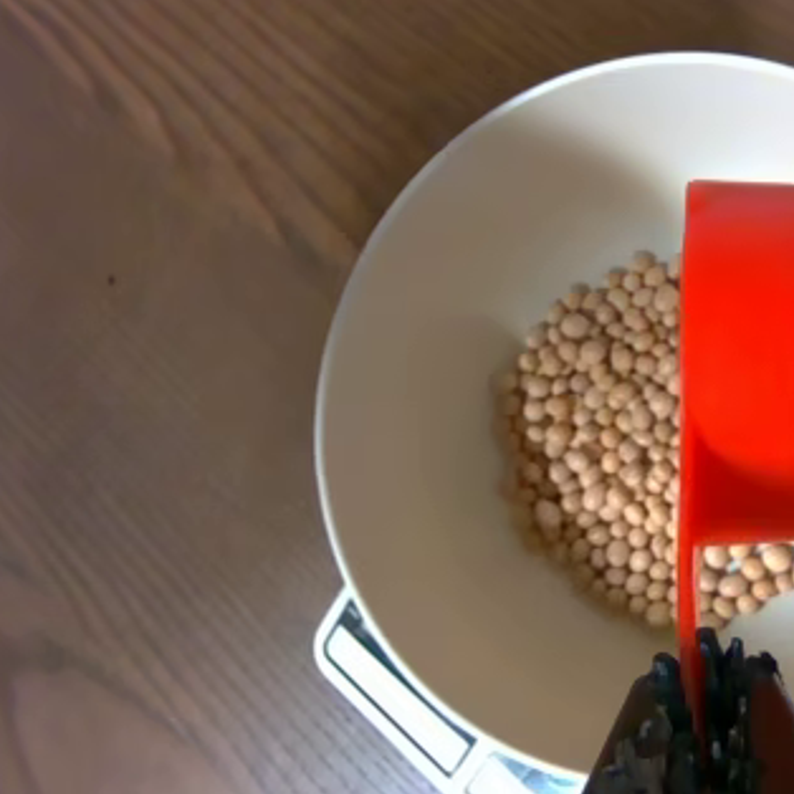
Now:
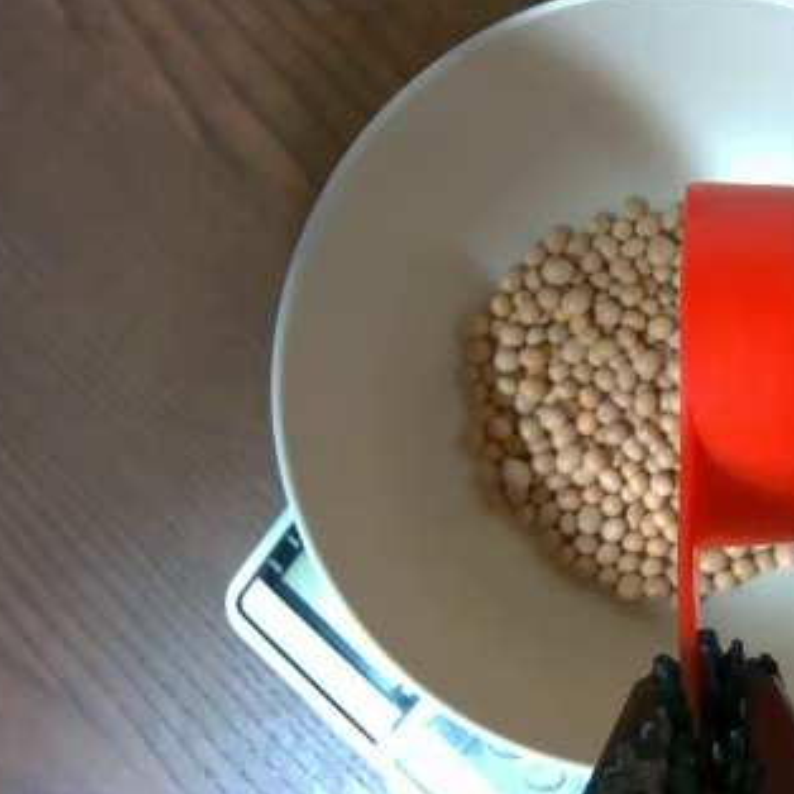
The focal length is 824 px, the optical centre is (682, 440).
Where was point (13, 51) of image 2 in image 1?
[137, 186]
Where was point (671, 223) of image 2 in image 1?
[675, 272]
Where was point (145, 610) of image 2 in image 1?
[251, 660]
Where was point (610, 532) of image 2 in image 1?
[637, 563]
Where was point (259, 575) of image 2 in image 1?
[340, 623]
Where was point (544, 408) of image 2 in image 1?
[571, 451]
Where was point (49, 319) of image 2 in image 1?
[168, 408]
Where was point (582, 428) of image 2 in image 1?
[606, 467]
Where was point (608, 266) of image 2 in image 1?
[620, 317]
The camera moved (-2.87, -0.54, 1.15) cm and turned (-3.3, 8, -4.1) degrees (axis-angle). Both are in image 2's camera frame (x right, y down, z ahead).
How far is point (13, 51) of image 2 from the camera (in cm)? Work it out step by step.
Same point in image 1: (137, 186)
Lens distortion: too large to triangulate
Depth by eye ≈ 30.4 cm
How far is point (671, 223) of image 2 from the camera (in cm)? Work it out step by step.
Same point in image 1: (675, 272)
Lens distortion: small
Without the rotation = (675, 272) rotated by (3.3, -8, 4.1) degrees = (572, 216)
Shift in x = 572 - 671 = -99 px
Pixels from centre = 572 - 682 = -110 px
Depth = (focal length × move right - pixels from centre × move ahead) / shift = (824 × (-2.87) - (-110) × 1.15) / (-99) = (-2364.88 - (-126.5)) / (-99) = -2238.38 / (-99) = 22.6 cm
